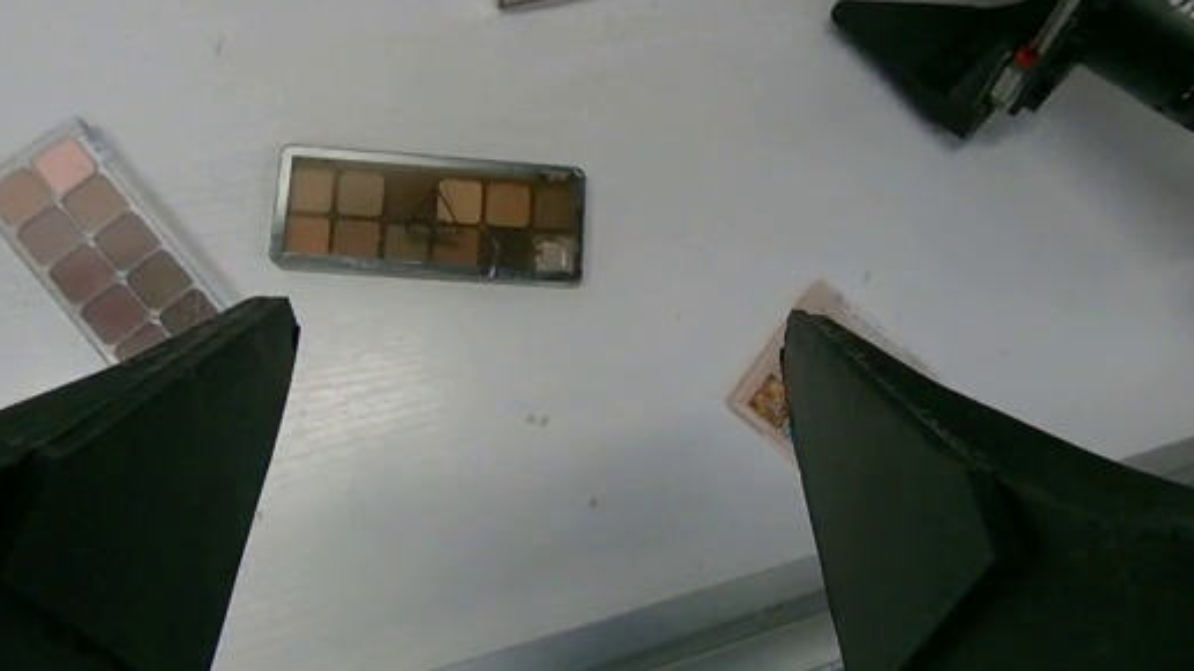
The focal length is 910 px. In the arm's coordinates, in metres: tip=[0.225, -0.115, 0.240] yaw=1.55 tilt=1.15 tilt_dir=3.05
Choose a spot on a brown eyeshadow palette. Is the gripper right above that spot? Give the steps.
Brown eyeshadow palette: at (355, 214)
Where the gripper would land: (461, 408)
Offset right in the image ≈ -0.048 m
Offset up in the image ≈ 0.079 m
Image right, in the arm's axes = (cos(yaw), sin(yaw)) = (cos(1.55), sin(1.55)) = (0.021, 1.000)
Image up, in the arm's axes = (-sin(yaw), cos(yaw)) = (-1.000, 0.021)
Move = offset right × image right + offset up × image up = -0.048 × (0.021, 1.000) + 0.079 × (-1.000, 0.021) = (-0.080, -0.046) m
Goal = tip + move = (0.225, -0.115) + (-0.080, -0.046) = (0.145, -0.161) m
Length of the move = √((-0.080)² + (-0.046)²) = 0.092 m
Lined up (within 0.02 m)? 0.092 ≥ 0.02, so no
